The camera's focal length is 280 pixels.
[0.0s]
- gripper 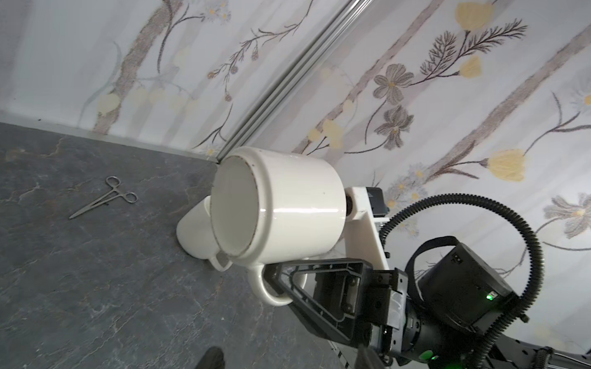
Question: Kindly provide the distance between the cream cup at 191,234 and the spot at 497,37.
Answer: 793 millimeters

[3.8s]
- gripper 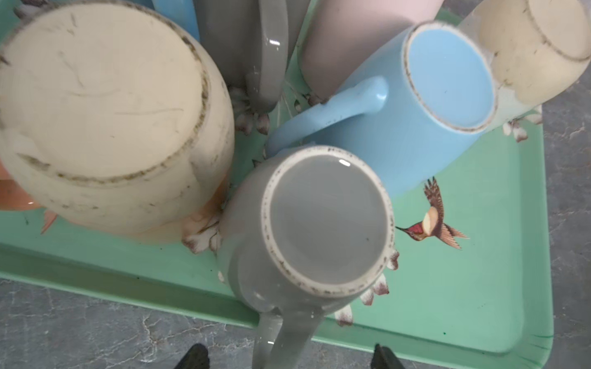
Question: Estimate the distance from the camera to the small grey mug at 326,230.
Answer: 98 millimeters

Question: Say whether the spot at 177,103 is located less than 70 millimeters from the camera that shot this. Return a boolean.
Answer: false

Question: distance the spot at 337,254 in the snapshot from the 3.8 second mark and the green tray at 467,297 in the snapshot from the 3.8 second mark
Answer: 198 millimeters

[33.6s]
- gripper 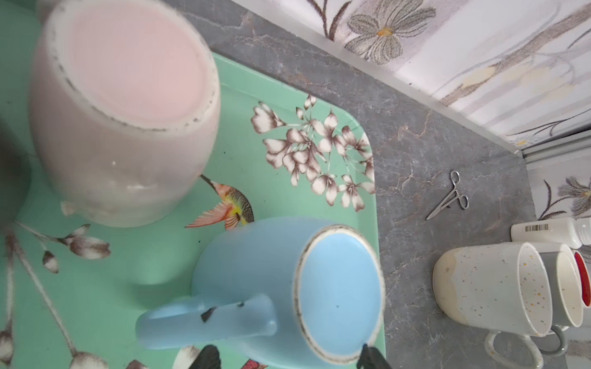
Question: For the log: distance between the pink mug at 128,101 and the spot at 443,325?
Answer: 391 millimeters

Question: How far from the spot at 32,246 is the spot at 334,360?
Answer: 163 millimeters

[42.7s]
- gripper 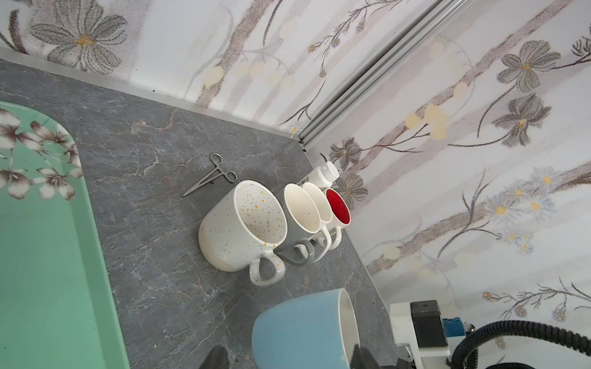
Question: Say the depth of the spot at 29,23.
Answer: 340 millimeters

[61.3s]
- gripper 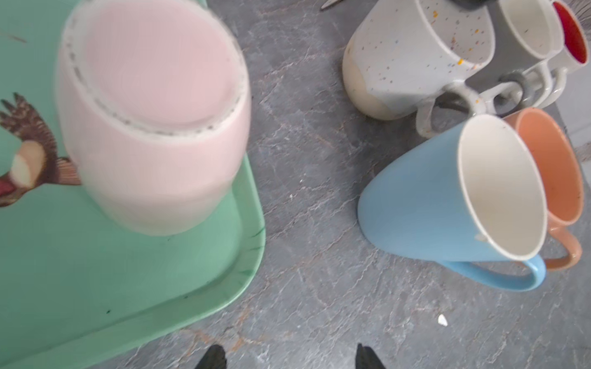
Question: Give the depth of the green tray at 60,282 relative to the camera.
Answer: 140 millimeters

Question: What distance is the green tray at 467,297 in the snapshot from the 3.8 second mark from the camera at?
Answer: 229 millimeters

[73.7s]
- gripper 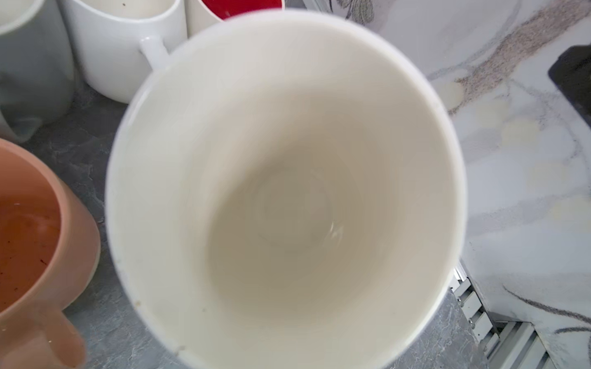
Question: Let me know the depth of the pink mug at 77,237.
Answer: 145 millimeters

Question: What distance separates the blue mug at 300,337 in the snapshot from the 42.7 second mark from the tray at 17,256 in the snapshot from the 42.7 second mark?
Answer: 250 millimeters

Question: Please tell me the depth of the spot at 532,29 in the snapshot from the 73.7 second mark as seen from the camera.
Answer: 294 millimeters

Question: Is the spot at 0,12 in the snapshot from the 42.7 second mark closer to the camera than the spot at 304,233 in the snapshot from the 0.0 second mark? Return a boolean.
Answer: false

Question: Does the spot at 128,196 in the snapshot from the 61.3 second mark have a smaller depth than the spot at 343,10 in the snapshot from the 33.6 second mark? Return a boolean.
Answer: true

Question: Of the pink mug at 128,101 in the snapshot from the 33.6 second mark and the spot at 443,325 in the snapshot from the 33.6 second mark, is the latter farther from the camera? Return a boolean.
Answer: true

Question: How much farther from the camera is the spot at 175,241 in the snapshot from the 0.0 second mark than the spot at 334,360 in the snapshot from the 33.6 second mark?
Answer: 401 millimeters

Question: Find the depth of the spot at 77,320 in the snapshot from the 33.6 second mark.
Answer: 146 millimeters

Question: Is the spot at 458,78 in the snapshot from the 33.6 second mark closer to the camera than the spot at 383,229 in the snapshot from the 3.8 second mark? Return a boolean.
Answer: false

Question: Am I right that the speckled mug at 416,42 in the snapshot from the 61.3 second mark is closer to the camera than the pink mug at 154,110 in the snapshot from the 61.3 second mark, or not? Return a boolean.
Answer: false

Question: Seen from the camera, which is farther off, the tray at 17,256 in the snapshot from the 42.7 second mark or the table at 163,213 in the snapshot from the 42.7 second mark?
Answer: the table

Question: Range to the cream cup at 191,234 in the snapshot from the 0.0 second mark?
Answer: 503 millimeters

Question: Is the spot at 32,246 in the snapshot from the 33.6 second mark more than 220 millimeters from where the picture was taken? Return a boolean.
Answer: false

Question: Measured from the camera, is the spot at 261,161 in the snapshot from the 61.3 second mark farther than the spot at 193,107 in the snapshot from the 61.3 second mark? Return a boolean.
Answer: true

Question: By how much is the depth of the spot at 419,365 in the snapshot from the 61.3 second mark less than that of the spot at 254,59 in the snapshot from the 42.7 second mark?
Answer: 339 millimeters

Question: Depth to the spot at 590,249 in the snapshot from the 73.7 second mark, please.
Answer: 307 millimeters

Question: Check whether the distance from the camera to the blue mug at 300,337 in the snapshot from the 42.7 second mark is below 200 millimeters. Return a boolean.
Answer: false

